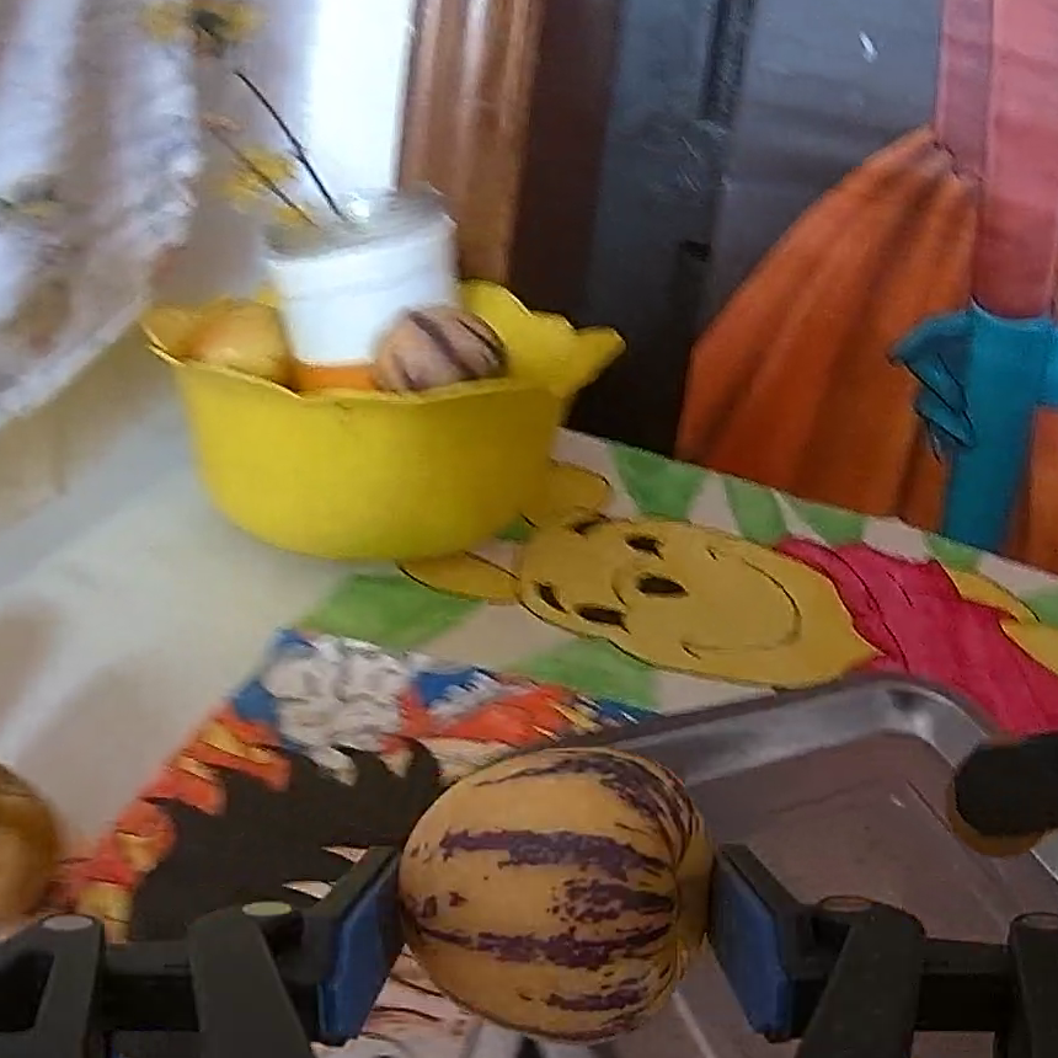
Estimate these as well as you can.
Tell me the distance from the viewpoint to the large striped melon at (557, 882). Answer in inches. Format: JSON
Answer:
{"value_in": 4.9}
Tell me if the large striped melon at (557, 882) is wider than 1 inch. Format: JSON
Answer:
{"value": true}
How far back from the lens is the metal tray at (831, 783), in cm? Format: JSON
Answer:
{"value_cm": 31.2}
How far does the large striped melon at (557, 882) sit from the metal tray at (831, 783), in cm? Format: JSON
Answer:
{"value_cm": 21.1}
